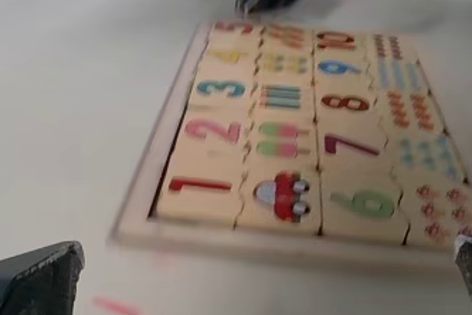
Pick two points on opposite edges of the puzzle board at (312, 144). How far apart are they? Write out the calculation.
Real span ≈ 12.3 cm
Edges: (156, 129), (461, 160)
Span in pixels = √((461 - 156)² + (160 - 129)²) = 307 px
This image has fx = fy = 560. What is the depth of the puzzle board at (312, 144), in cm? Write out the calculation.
Distance = focal length × real span / span in pixels = 560 × 12.3 / 307 = 22.4 cm
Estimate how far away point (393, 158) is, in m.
0.219
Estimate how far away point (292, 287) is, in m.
0.165
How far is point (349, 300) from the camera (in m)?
0.163
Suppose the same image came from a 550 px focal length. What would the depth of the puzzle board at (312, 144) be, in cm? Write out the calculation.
Distance = focal length × real span / span in pixels = 550 × 12.3 / 307 = 22.0 cm
